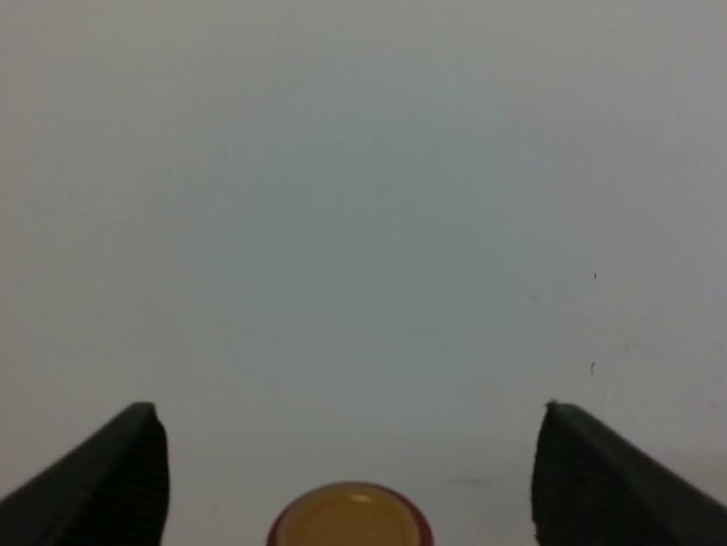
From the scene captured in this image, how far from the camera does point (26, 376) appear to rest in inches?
14.57

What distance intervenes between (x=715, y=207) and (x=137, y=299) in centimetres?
26.9

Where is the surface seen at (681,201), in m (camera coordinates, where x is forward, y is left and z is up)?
(0.296, -0.134, 0.030)

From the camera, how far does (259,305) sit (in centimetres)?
33.7

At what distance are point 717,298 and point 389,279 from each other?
147 millimetres

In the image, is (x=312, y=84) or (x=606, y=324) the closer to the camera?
(x=312, y=84)

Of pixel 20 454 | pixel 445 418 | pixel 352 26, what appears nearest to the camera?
pixel 352 26

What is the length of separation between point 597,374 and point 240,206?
189 mm

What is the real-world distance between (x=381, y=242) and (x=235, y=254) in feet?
0.231

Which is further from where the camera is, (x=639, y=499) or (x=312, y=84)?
(x=312, y=84)

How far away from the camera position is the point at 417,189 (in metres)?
0.303

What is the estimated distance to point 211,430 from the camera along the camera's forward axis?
1.230 feet

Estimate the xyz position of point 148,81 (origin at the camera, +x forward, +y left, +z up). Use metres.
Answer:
(0.292, 0.092, 0.082)

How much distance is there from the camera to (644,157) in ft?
0.947

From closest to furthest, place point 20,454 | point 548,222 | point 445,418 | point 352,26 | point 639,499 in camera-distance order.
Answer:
1. point 639,499
2. point 352,26
3. point 548,222
4. point 445,418
5. point 20,454

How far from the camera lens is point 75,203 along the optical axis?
32.0cm

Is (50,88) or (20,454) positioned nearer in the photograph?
(50,88)

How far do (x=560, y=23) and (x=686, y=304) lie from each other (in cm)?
13.9

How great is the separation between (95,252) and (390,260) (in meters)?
0.144

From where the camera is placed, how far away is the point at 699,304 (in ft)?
1.036

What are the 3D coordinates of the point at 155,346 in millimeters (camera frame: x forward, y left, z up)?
(353, 108, -38)

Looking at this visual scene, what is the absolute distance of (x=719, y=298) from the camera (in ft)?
1.029

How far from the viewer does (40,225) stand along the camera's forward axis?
0.327 m
